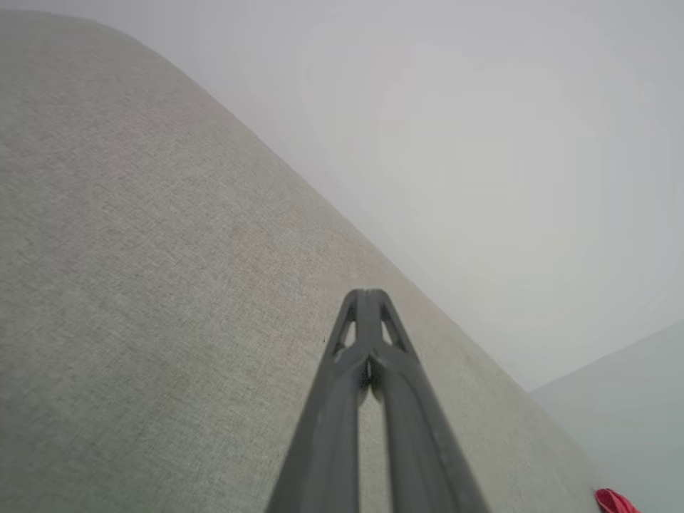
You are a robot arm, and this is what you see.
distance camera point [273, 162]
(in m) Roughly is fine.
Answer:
about 0.42 meters
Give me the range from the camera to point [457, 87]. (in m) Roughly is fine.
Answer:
about 0.50 meters
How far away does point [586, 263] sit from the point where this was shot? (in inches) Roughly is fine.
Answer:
about 25 inches
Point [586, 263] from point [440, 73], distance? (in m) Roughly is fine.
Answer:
about 0.44 meters
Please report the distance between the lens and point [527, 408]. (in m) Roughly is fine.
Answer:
about 0.48 meters
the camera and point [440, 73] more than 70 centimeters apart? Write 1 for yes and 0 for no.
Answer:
0
